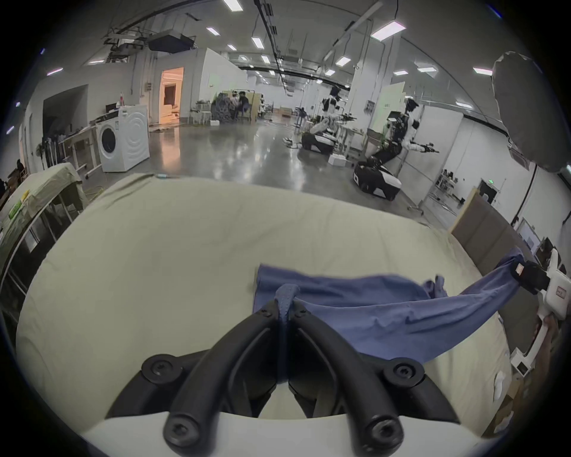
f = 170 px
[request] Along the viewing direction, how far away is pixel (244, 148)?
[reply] 2.81 m
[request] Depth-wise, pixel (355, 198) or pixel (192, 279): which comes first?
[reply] pixel (192, 279)
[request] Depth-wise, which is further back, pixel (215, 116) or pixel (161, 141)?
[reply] pixel (215, 116)
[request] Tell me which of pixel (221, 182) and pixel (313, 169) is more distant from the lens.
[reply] pixel (313, 169)
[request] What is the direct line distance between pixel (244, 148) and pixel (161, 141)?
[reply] 2.03 m
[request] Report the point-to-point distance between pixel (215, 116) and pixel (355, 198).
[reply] 5.58 m
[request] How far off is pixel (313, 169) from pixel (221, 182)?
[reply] 2.14 m
